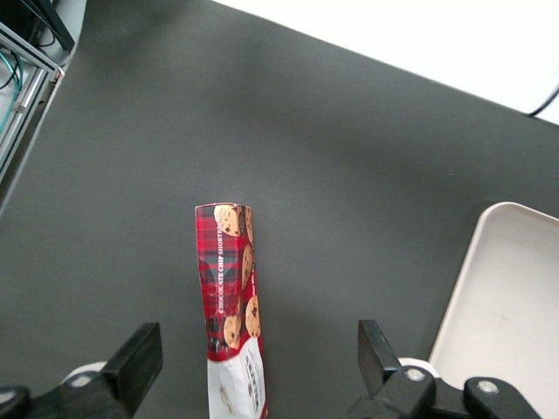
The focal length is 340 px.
Input: Is the gripper lined up with the red cookie box located at x=229, y=297 to within 2 inches?
Output: No.
Input: how far ahead of the gripper tips is the red cookie box located at x=229, y=297 along its axis
Answer in inches.
Output: About 6.2 inches.
